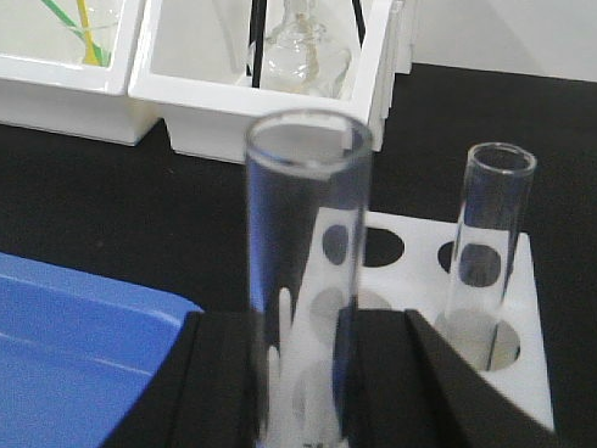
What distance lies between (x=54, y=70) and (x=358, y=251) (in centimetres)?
36.3

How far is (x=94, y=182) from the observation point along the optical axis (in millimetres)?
400

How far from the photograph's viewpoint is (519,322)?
0.172 meters

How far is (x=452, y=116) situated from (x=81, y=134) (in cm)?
28.4

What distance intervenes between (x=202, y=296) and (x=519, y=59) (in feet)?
1.229

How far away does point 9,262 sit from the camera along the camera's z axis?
0.290 meters

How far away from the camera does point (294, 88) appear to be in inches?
17.18

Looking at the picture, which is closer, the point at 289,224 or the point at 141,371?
the point at 289,224

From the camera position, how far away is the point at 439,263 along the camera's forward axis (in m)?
0.194

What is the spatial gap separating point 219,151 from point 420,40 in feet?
0.794

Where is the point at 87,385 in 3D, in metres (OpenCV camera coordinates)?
(-0.093, 0.071, 0.270)

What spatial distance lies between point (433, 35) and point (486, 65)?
55 millimetres

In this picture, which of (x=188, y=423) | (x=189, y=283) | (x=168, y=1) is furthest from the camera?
(x=168, y=1)

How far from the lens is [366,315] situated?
108 mm

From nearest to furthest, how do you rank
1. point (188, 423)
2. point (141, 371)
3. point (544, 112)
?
1. point (188, 423)
2. point (141, 371)
3. point (544, 112)

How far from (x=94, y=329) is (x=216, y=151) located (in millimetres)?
174

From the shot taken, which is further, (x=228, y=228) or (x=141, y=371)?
(x=228, y=228)

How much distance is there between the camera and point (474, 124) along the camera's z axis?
46.3 cm

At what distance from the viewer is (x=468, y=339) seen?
0.554ft

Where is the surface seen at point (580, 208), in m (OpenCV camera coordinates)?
(0.176, -0.010, 0.378)

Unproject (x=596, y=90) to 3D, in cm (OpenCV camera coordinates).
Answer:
(25.2, -11.3, 50.9)

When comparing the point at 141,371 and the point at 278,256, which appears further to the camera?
the point at 141,371

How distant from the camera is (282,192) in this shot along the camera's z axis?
0.083 m
